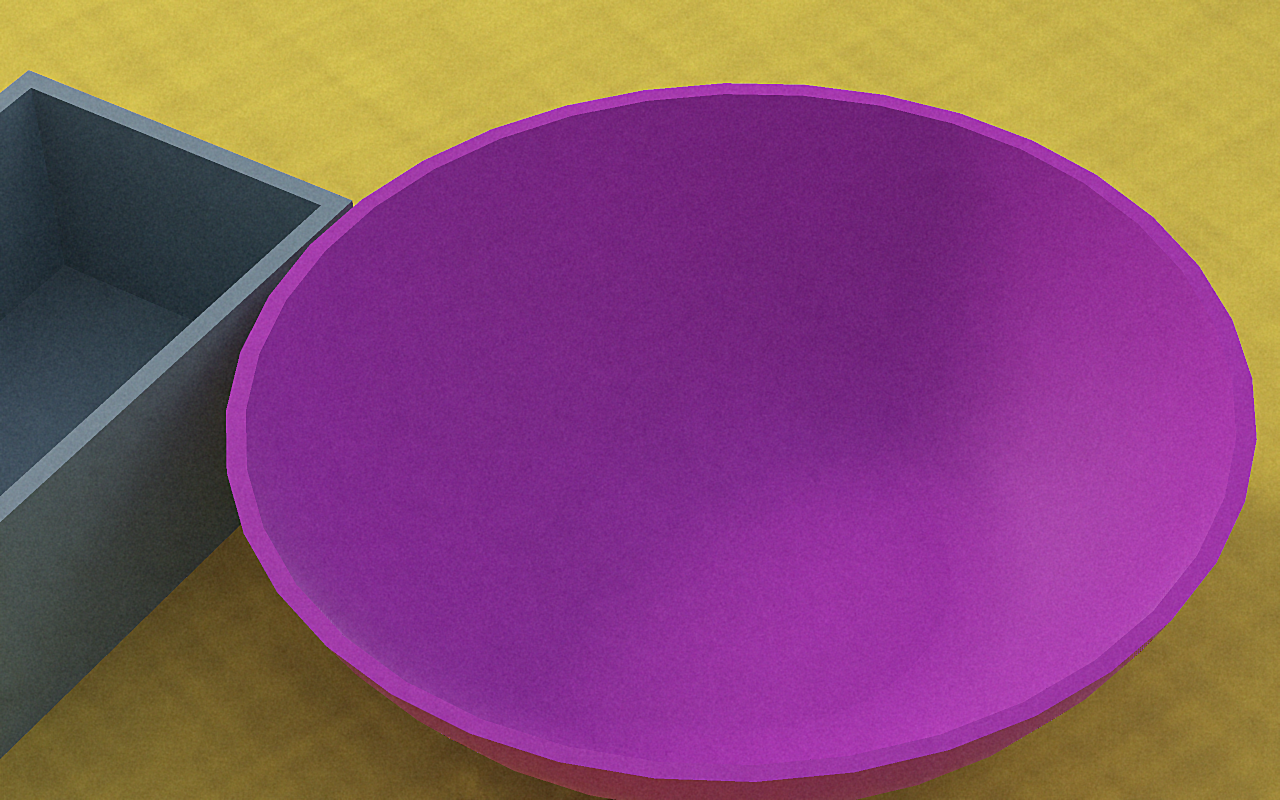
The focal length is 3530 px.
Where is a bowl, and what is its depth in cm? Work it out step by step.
Location: (740, 441)
Endpoints: (226, 441), (1255, 441)
Apparent size = 1255 - 226 = 1029 px
True size ~ 15.2 cm
Depth = focal length * true size / apparent size = 3530 * 15.2 / 1029 = 52.1 cm
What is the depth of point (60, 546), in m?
0.53
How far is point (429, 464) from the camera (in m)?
0.56
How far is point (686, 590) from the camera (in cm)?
55.4
